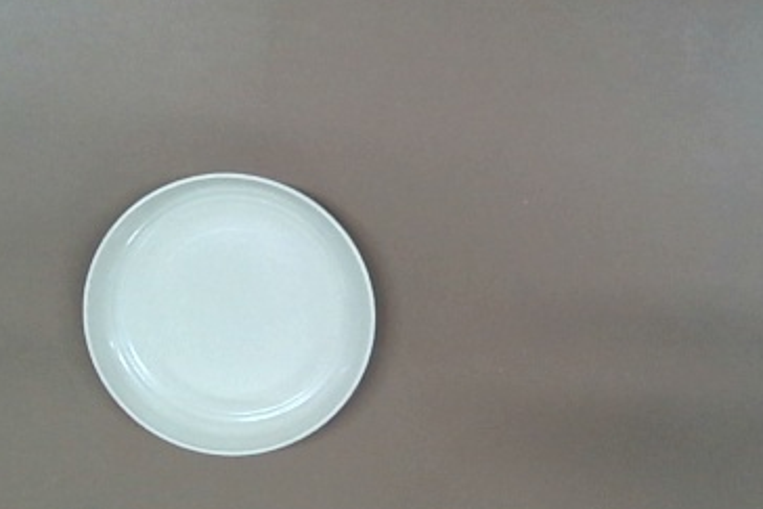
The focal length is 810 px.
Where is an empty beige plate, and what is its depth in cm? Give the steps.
Position in the image: (229, 313)
Endpoints: (82, 315), (376, 315)
Span in the image = 376 - 82 = 294 px
Actual span: about 20.1 cm
Depth = focal length * actual span / span in the image = 810 * 20.1 / 294 = 55.4 cm
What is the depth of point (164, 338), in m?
0.573
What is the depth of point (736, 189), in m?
0.566
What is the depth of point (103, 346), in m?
0.562
